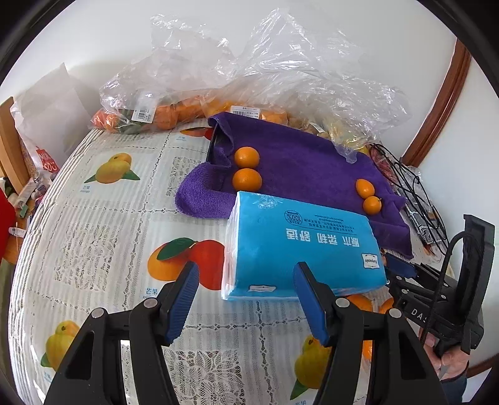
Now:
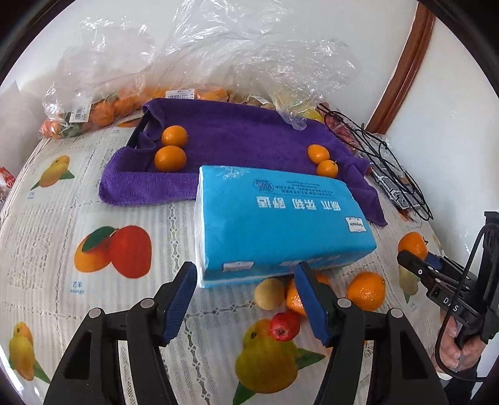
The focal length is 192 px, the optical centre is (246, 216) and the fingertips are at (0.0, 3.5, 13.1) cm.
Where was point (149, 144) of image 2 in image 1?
[225, 161]
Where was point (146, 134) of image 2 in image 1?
[222, 151]
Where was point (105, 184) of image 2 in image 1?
[183, 195]
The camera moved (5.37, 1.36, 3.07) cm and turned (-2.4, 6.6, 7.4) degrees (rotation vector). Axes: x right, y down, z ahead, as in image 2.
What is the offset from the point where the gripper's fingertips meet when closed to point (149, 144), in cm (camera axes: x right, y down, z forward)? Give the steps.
Same point in image 1: (225, 161)
Lens distortion: too large to triangulate
Depth ≈ 20.1 cm
Right of the camera ≈ -11.8 cm
Down from the camera ≈ -8.8 cm
Offset = (right, down, depth) - fingertips = (-11.8, -8.8, 20.1) - (0.0, 3.5, 13.1) = (-11.8, -12.3, 7.0) cm
Between the fingers? no
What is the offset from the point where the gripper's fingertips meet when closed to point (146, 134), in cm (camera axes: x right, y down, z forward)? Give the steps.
Same point in image 1: (222, 151)
Lens distortion: too large to triangulate
Depth ≈ 19.7 cm
Right of the camera ≈ -12.3 cm
Down from the camera ≈ -10.1 cm
Offset = (right, down, depth) - fingertips = (-12.3, -10.1, 19.7) - (0.0, 3.5, 13.1) = (-12.3, -13.6, 6.6) cm
Between the fingers? no
